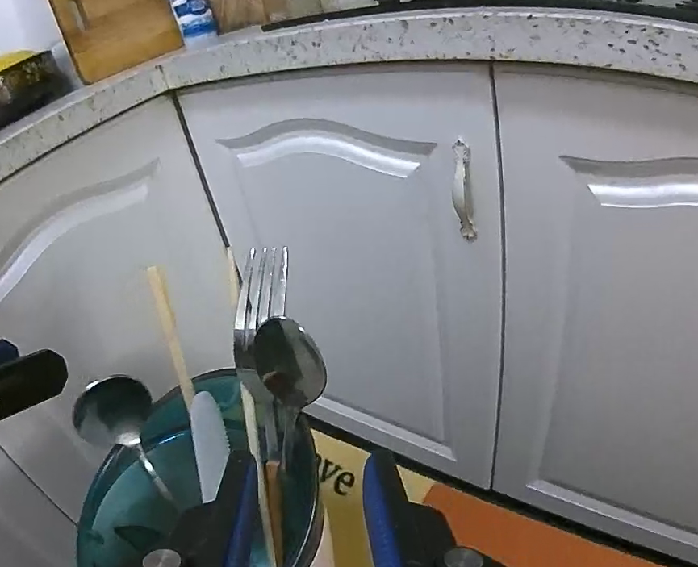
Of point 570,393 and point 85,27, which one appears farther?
point 85,27

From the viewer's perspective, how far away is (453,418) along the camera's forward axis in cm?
71.5

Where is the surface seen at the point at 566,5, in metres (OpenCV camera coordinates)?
(0.196, -0.251, 0.363)

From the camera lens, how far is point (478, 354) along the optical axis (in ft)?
2.01

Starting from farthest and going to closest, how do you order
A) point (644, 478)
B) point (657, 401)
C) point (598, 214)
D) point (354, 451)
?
point (644, 478) > point (657, 401) > point (598, 214) > point (354, 451)

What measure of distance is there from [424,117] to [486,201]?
10.3 centimetres

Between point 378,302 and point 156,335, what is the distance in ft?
1.10

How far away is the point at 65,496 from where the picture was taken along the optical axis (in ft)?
1.97

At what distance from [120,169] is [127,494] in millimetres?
510

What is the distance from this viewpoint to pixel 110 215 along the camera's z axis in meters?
0.61

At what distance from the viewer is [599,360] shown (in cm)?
50.4

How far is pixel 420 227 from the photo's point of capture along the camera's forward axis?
55.3 cm

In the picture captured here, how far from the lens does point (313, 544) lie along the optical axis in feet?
0.55

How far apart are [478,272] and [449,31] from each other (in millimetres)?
264

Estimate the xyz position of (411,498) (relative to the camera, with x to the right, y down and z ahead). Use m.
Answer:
(0.044, 0.140, 0.305)

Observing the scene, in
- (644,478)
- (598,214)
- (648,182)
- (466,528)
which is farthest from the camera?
(644,478)

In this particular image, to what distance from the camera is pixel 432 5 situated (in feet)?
1.50

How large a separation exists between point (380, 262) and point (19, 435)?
53.2 centimetres

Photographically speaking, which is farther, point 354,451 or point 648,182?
point 648,182

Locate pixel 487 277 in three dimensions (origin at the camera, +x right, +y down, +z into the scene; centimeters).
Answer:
(15.5, -0.8, 54.0)

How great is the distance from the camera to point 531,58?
0.35m

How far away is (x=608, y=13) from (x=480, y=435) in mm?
581

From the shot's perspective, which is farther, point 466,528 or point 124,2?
point 124,2
